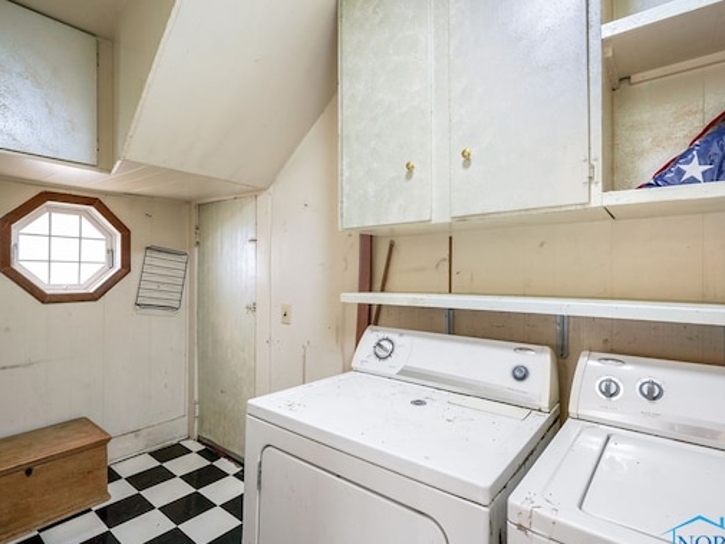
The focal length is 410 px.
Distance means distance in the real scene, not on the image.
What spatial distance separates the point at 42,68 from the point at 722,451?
9.77ft

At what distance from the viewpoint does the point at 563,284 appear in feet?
4.88

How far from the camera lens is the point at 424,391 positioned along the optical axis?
1.46 meters

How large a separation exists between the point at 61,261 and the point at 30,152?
2.92 ft

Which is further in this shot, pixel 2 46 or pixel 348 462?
pixel 2 46

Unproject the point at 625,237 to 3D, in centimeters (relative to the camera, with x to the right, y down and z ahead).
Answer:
(89, -12, 137)

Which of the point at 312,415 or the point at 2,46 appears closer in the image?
the point at 312,415

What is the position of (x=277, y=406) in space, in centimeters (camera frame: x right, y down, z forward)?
(-27, 43, 129)

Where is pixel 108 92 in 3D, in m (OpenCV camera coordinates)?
(-1.34, -0.95, 2.17)

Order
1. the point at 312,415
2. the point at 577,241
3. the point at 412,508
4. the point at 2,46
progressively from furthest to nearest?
1. the point at 2,46
2. the point at 577,241
3. the point at 312,415
4. the point at 412,508

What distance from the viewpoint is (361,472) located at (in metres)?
1.03

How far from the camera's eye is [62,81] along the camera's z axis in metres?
2.04

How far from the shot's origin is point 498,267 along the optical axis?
1634 millimetres

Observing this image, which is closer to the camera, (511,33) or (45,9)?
(511,33)

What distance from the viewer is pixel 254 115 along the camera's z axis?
2.09 meters

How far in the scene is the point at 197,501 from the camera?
2.30 meters

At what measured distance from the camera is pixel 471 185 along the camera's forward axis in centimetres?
136

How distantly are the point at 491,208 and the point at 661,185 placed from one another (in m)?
0.46

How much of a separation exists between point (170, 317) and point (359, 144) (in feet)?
7.15

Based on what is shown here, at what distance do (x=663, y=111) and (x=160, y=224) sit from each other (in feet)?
9.72

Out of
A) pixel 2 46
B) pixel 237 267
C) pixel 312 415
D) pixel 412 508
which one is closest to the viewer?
pixel 412 508

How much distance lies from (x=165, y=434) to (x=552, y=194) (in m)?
3.07

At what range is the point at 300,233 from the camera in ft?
7.79
